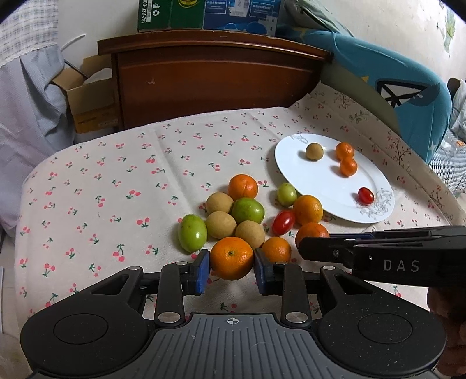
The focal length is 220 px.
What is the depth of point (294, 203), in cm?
23.3
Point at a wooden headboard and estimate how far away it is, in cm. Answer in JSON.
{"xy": [167, 74], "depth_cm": 34.2}
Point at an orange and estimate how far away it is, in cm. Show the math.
Position in the image: (232, 257)
Endpoints: (217, 241), (245, 275)
Span in pixels = √((245 - 217)² + (275 - 241)²) = 44 px
Physical span ≈ 3.0 cm
Depth = focal length × physical span / span in pixels = 220 × 3.0 / 44 = 15.0 cm
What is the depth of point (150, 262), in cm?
18.2
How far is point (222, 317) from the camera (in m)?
0.061
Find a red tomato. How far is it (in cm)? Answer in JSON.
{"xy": [285, 220], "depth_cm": 21.8}
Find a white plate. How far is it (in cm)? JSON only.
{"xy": [319, 179], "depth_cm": 29.4}
